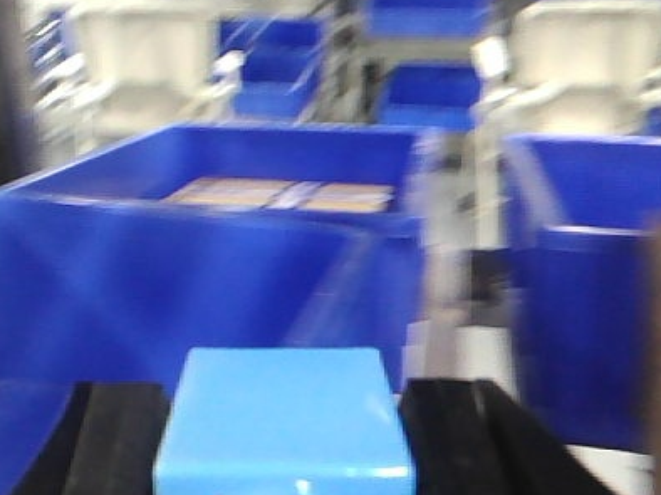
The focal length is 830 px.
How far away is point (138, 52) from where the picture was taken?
2179mm

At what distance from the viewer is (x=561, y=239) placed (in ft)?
1.878

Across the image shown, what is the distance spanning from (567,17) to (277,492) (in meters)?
2.035

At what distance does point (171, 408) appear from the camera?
4.19 inches

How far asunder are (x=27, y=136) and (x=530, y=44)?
143.2 cm

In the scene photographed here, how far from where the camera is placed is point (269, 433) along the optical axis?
0.321 feet

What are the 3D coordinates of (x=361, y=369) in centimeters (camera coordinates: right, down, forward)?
(0.4, 1.7, 11.4)

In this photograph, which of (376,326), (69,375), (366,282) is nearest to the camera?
(366,282)

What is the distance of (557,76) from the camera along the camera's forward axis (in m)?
2.040

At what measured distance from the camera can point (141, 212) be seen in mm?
596

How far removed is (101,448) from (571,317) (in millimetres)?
538

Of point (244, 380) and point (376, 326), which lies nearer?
point (244, 380)

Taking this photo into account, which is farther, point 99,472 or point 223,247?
point 223,247

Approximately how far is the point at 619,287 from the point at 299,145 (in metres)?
0.496

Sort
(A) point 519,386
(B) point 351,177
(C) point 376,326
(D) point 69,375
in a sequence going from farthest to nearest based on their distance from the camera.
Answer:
(B) point 351,177, (A) point 519,386, (D) point 69,375, (C) point 376,326

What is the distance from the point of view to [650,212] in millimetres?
929

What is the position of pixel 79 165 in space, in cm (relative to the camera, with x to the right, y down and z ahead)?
(-24.1, -7.9, 78.9)

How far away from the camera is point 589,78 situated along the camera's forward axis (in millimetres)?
2028

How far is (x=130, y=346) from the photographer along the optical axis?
0.619 metres

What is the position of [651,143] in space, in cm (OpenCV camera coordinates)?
(34.4, -11.2, 91.7)

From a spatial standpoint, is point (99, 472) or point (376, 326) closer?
point (99, 472)

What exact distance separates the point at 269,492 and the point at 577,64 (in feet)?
6.789

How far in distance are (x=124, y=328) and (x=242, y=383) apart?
0.528 meters
